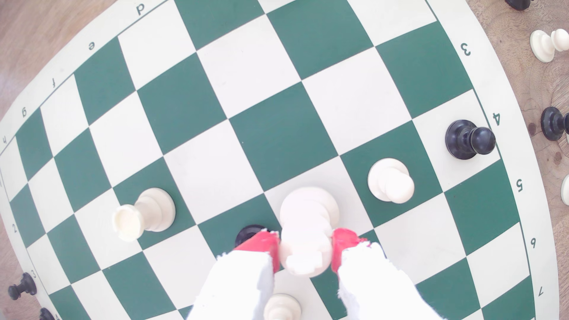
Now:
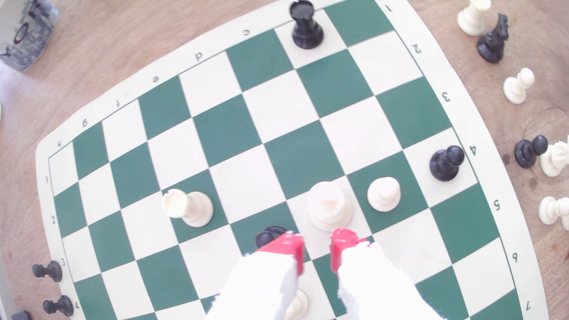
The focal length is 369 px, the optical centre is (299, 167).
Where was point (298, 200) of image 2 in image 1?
[278, 191]
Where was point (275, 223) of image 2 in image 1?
[252, 221]
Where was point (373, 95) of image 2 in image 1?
[373, 46]
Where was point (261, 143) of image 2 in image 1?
[226, 118]
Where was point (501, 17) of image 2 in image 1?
out of view
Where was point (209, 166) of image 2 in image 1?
[163, 153]
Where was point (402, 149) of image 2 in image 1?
[411, 119]
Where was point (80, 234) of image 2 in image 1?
[41, 242]
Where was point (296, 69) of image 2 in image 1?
[267, 14]
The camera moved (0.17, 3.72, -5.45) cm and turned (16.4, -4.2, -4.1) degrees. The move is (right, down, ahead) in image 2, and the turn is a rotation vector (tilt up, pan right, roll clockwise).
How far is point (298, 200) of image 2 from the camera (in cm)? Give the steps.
In image 1: (278, 191)
Lens distortion: small
Without the rotation = (278, 191) rotated by (-16.4, 4.2, 4.1) degrees = (299, 301)
Disparity in y = 301 − 200 = 101 px
Pixels from centre = 301 − 167 = 134 px
Depth = (focal length × move down − pixels from centre × move ahead) ÷ disparity = (369 × 3.72 − 134 × (-5.45)) ÷ 101 = (1372.68 − (-730.3)) ÷ 101 = 2102.98 ÷ 101 = 20.8 cm
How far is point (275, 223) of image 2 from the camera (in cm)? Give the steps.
In image 1: (252, 221)
Lens distortion: small
Without the rotation = (252, 221) rotated by (-16.4, 4.2, 4.1) degrees = (269, 333)
Disparity in y = 333 − 223 = 110 px
Pixels from centre = 333 − 167 = 166 px
Depth = (focal length × move down − pixels from centre × move ahead) ÷ disparity = (369 × 3.72 − 166 × (-5.45)) ÷ 110 = (1372.68 − (-904.7)) ÷ 110 = 2277.38 ÷ 110 = 20.7 cm
